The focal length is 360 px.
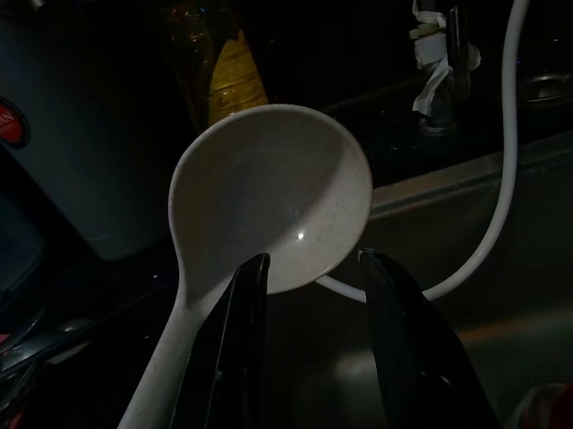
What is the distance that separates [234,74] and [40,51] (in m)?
0.154

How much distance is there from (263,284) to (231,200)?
0.058 meters

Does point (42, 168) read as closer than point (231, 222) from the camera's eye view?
No

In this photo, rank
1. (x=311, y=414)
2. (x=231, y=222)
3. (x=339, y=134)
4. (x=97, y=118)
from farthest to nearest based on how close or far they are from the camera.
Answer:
1. (x=311, y=414)
2. (x=97, y=118)
3. (x=231, y=222)
4. (x=339, y=134)

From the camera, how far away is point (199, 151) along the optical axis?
12.1 centimetres

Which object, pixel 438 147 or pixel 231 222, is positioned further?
pixel 438 147

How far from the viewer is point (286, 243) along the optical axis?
0.147 meters

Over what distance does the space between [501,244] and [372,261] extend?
1.015ft

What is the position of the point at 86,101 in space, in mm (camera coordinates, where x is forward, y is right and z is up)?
(304, -169, 91)

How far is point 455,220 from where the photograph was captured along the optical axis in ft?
1.132

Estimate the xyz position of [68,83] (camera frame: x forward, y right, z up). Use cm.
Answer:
(29.4, -17.8, 10.2)

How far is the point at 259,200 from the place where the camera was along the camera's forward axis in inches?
5.68

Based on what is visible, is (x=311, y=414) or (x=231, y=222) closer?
(x=231, y=222)

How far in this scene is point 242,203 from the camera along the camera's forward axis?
14.4 centimetres

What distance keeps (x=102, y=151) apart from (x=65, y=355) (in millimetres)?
172

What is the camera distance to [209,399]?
0.197 ft

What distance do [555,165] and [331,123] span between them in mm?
297

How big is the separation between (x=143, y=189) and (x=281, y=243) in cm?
24.5

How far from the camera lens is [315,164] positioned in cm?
13.7

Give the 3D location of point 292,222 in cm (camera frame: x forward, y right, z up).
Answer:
(14.8, 0.2, -0.6)

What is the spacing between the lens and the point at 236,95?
1.154ft

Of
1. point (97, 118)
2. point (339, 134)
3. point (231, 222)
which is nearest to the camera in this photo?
point (339, 134)

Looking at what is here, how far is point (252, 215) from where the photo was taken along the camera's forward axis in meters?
0.145
